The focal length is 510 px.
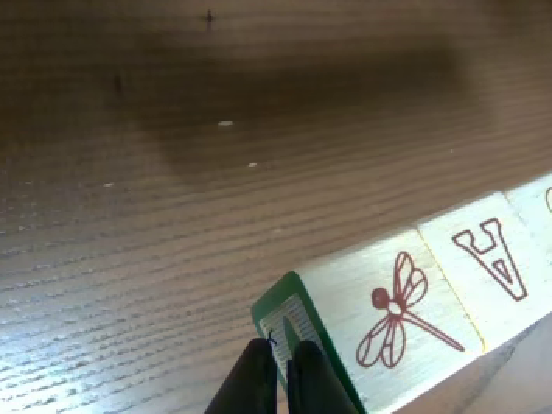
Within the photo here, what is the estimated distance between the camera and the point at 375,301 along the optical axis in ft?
0.321

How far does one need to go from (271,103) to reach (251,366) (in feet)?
0.392

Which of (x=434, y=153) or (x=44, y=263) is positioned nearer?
(x=44, y=263)

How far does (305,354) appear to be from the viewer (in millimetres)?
86

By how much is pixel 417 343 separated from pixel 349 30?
0.140 metres

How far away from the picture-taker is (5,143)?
139 mm

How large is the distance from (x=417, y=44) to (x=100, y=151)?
0.144 metres

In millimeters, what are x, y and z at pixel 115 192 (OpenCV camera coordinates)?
(-49, -5, 156)

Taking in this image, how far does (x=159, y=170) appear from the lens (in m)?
0.163

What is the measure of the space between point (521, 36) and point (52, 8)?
0.745 ft

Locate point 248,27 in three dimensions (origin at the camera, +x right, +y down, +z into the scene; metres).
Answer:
(-0.010, -0.063, 0.175)

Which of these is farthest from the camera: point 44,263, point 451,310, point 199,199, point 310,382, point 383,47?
point 383,47

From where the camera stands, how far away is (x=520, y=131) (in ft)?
0.865

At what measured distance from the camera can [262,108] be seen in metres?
0.181

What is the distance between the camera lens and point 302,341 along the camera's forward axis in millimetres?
93

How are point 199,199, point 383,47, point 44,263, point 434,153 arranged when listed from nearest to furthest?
point 44,263
point 199,199
point 383,47
point 434,153

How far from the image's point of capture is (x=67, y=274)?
15.1 centimetres

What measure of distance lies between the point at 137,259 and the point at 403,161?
12.1 cm

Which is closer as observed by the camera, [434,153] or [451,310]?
[451,310]

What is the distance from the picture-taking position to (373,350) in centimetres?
9.3

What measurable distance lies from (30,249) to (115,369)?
0.047 m

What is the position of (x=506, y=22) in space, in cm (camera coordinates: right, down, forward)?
(11.7, -9.4, 25.1)

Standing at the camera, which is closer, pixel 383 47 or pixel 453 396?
pixel 383 47
